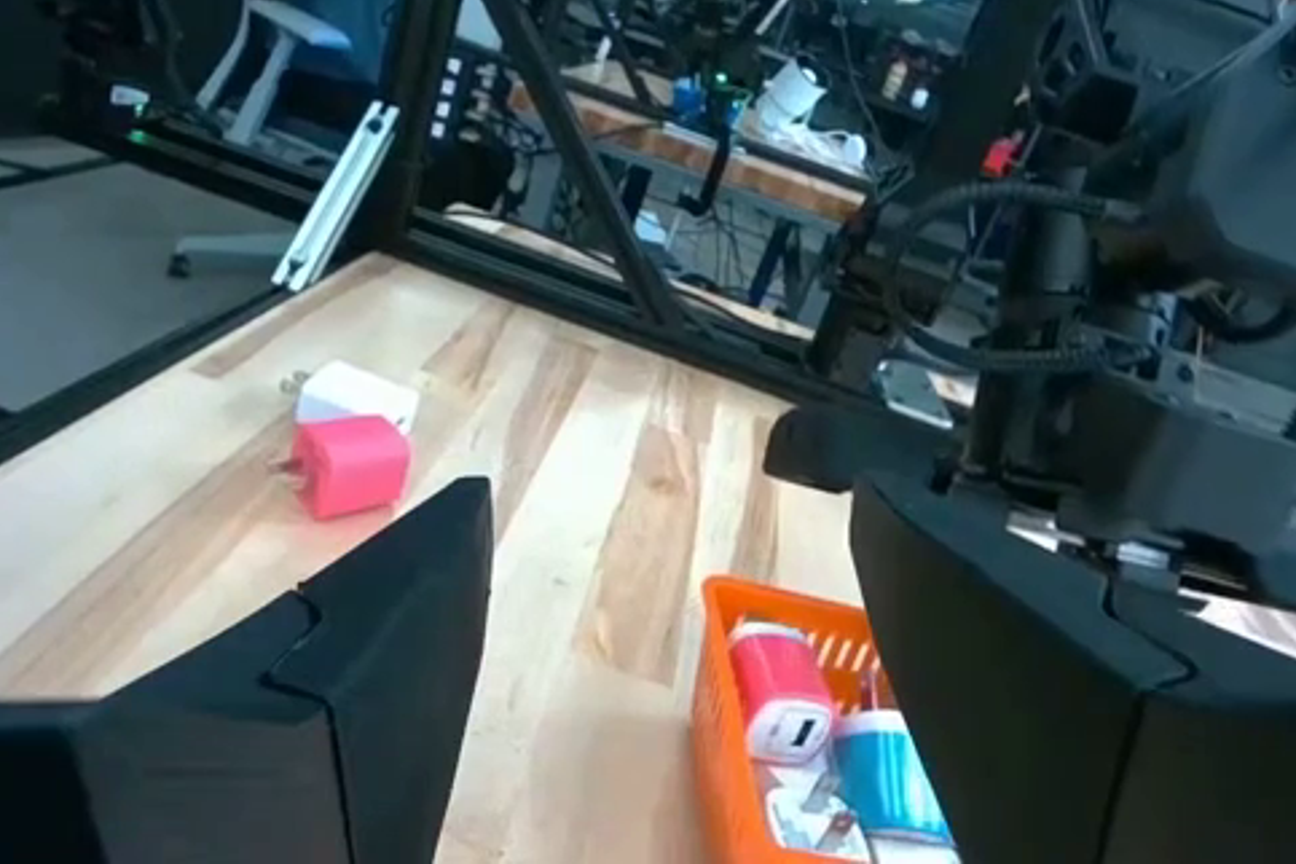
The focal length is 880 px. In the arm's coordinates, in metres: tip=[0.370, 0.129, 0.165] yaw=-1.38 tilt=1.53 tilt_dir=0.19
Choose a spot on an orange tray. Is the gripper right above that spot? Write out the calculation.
Orange tray: pixel (833, 623)
Going straight down, the gripper lands: below the image
Gap right in the image ≈ 0.107 m
Gap up in the image ≈ 0.170 m
Image right, in the arm's axes = (cos(yaw), sin(yaw)) = (cos(-1.38), sin(-1.38)) = (0.190, -0.982)
Image up, in the arm's axes = (-sin(yaw), cos(yaw)) = (0.982, 0.190)
Move = gap right · image right + gap up · image up = 0.107 · (0.190, -0.982) + 0.170 · (0.982, 0.190) = (0.187, -0.073) m
Goal = tip + move = (0.370, 0.129) + (0.187, -0.073) = (0.557, 0.056) m
Length of the move = √(0.187² + (-0.073)²) = 0.201 m
Lined up (within 0.02 m)? 0.201 ≥ 0.02, so no
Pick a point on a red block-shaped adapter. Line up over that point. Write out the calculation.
Red block-shaped adapter: pixel (350, 449)
Going straight down, the gripper lands: below the image
Gap right in the image ≈ -0.088 m
Gap up in the image ≈ 0.230 m
Image right, in the arm's axes = (cos(yaw), sin(yaw)) = (cos(-1.38), sin(-1.38)) = (0.190, -0.982)
Image up, in the arm's axes = (-sin(yaw), cos(yaw)) = (0.982, 0.190)
Move = gap right · image right + gap up · image up = -0.088 · (0.190, -0.982) + 0.230 · (0.982, 0.190) = (0.209, 0.130) m
Goal = tip + move = (0.370, 0.129) + (0.209, 0.130) = (0.579, 0.259) m
Length of the move = √(0.209² + 0.130²) = 0.246 m
Already lined up (within 0.02 m)? 0.246 ≥ 0.02, so no
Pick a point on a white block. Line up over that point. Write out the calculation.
White block: pixel (342, 393)
Going straight down, the gripper lands: below the image
Gap right in the image ≈ -0.107 m
Gap up in the image ≈ 0.289 m
Image right, in the arm's axes = (cos(yaw), sin(yaw)) = (cos(-1.38), sin(-1.38)) = (0.190, -0.982)
Image up, in the arm's axes = (-sin(yaw), cos(yaw)) = (0.982, 0.190)
Move = gap right · image right + gap up · image up = -0.107 · (0.190, -0.982) + 0.289 · (0.982, 0.190) = (0.263, 0.160) m
Goal = tip + move = (0.370, 0.129) + (0.263, 0.160) = (0.633, 0.289) m
Length of the move = √(0.263² + 0.160²) = 0.308 m
Already lined up (within 0.02 m)? 0.308 ≥ 0.02, so no
